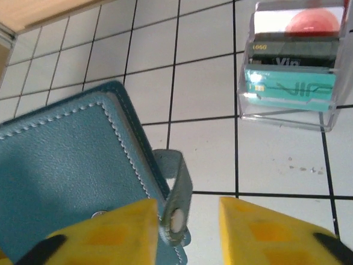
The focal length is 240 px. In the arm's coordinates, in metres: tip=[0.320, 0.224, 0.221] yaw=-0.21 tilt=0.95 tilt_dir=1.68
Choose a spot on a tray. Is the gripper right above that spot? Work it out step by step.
Tray: pixel (295, 65)
Going straight down, the gripper lands at: (187, 210)
Gap right in the picture ≈ 0.065 m
Gap up in the picture ≈ 0.149 m
Picture right, in the arm's axes = (cos(yaw), sin(yaw)) = (cos(-0.21), sin(-0.21)) = (0.978, -0.208)
Picture up, in the arm's axes = (-sin(yaw), cos(yaw)) = (0.208, 0.978)
Move = gap right × picture right + gap up × picture up = 0.065 × (0.978, -0.208) + 0.149 × (0.208, 0.978) = (0.095, 0.132) m
New position = tip + move = (0.320, 0.224) + (0.095, 0.132) = (0.415, 0.356) m
Length of the move = √(0.095² + 0.132²) = 0.163 m
Lined up (within 0.02 m)? 0.163 ≥ 0.02, so no
